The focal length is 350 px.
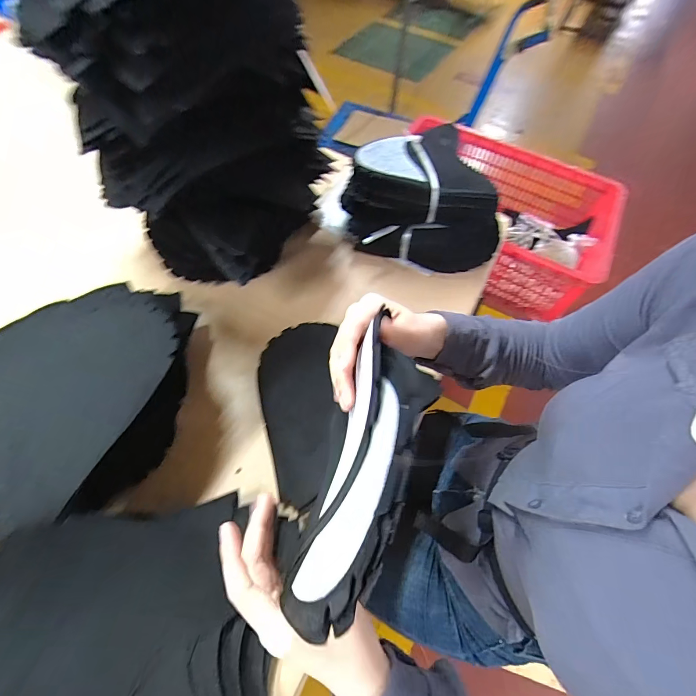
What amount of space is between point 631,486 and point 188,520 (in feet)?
1.354

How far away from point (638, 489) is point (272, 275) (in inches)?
21.69

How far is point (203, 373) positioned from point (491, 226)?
1.746ft

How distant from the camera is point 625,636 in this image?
19.1 centimetres

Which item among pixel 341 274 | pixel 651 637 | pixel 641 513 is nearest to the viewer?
pixel 651 637

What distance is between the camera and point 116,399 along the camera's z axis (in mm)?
369

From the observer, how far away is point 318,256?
64.5 cm

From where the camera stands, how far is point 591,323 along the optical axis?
35.1 cm

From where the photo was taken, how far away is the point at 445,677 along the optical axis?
28.7cm

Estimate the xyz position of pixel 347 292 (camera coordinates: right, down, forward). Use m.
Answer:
(-0.001, -0.095, 0.604)

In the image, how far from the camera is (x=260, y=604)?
0.228 metres

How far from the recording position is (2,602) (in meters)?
0.318

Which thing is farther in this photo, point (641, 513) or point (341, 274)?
point (341, 274)

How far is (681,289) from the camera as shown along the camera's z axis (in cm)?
24.0

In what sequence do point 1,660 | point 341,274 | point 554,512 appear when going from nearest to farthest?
point 554,512, point 1,660, point 341,274

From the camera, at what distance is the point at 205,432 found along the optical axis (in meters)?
0.486

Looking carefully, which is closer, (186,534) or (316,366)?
(186,534)

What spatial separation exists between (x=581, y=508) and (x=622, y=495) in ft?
0.087

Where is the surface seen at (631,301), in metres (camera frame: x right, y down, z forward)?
(0.243, -0.040, 0.299)

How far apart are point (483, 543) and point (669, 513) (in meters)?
0.232

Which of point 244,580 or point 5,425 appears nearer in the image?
point 244,580

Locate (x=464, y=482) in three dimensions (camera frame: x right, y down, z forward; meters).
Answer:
(0.159, 0.185, 0.479)

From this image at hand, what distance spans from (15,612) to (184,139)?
0.480 metres
